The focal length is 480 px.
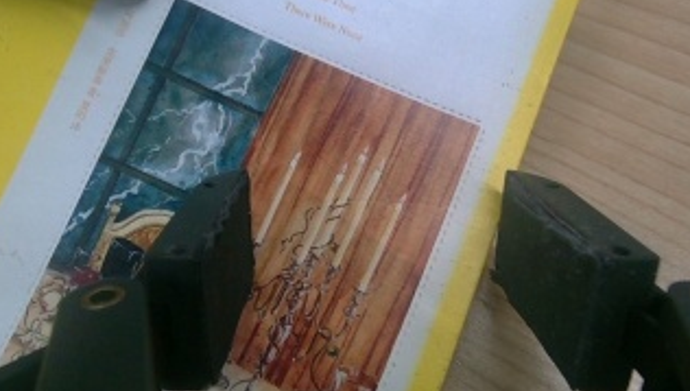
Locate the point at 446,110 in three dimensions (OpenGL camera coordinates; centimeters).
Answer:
(2.1, 1.7, -9.6)

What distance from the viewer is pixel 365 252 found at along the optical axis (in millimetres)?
94

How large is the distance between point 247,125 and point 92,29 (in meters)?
0.04

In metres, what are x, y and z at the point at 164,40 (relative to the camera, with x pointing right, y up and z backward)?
(-0.038, 0.033, -0.099)

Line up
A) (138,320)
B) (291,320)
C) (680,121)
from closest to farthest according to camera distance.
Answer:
(138,320) < (291,320) < (680,121)

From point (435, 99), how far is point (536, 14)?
28 millimetres

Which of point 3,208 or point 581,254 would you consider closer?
point 581,254

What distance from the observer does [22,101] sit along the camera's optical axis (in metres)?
0.10

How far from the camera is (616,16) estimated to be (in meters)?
0.14

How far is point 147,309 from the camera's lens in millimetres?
63

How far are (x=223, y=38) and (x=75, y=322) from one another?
0.06 meters

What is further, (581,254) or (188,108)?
(188,108)

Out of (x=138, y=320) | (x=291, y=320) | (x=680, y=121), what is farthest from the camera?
(x=680, y=121)

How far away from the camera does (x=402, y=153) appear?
0.10m

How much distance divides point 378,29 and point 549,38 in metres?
0.04

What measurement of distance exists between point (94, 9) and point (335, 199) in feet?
0.22

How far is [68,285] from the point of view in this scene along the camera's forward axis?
97 mm

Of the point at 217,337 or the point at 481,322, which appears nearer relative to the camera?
the point at 217,337

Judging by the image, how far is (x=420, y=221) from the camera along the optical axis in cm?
9.4

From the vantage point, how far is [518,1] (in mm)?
97

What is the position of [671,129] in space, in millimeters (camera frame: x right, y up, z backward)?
(87, 17, -126)

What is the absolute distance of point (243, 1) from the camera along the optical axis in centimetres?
9.9

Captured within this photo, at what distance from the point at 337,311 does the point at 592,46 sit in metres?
0.11
